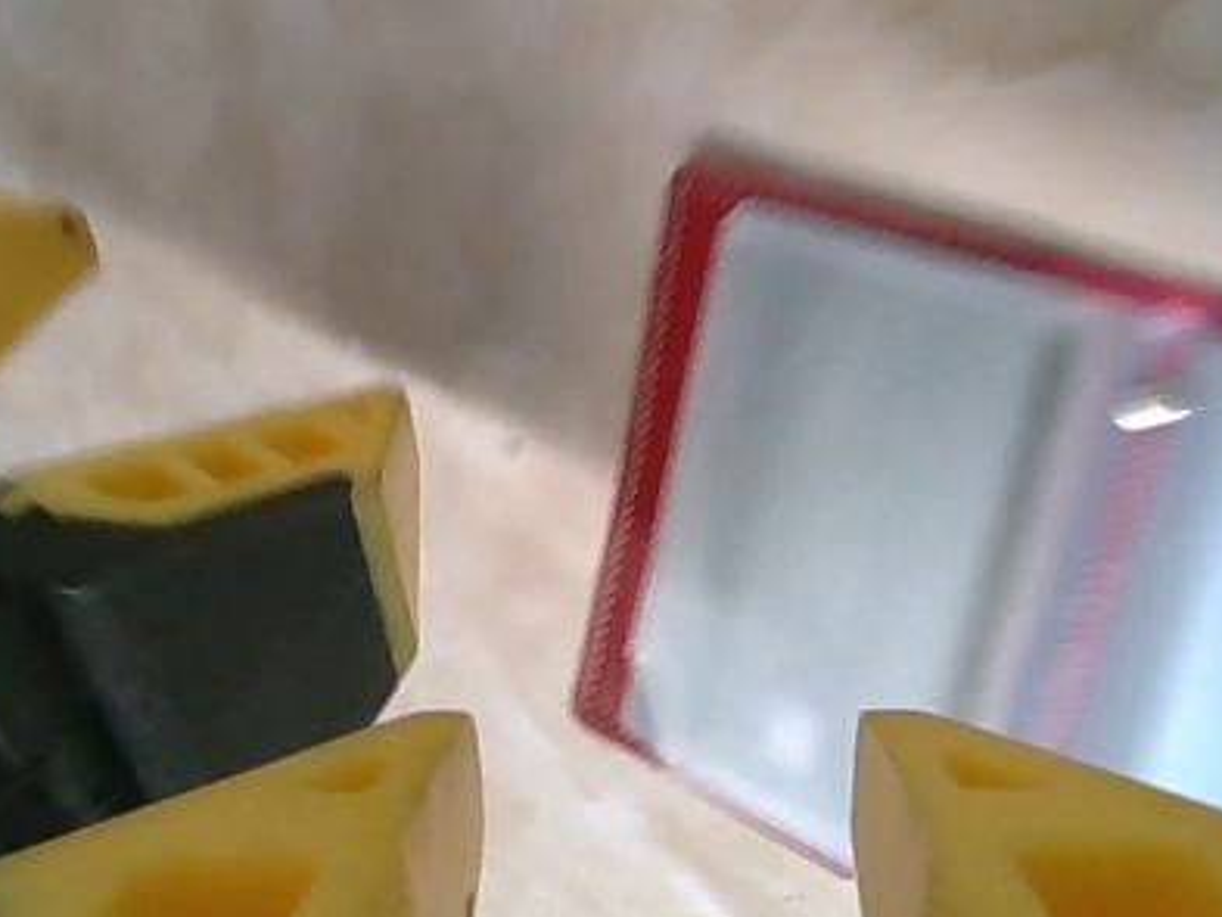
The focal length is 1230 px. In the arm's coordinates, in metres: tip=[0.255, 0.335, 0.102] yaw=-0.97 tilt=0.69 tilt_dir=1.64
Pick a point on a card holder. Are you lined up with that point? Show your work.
Card holder: at (1127, 545)
Where the gripper would land if lowered vertically: (1064, 485)
Offset right in the image ≈ 0.009 m
Offset up in the image ≈ -0.007 m
Image right, in the arm's axes = (cos(yaw), sin(yaw)) = (cos(-0.97), sin(-0.97)) = (0.565, -0.825)
Image up, in the arm's axes = (-sin(yaw), cos(yaw)) = (0.825, 0.565)
Move = offset right · image right + offset up · image up = 0.009 · (0.565, -0.825) + (-0.007) · (0.825, 0.565) = (-0.001, -0.011) m
Target = tip + move = (0.255, 0.335) + (-0.001, -0.011) = (0.254, 0.324) m
Distance to move = √((-0.001)² + (-0.011)²) = 0.011 m
Lined up (within 0.02 m)? 0.011 < 0.02, so yes
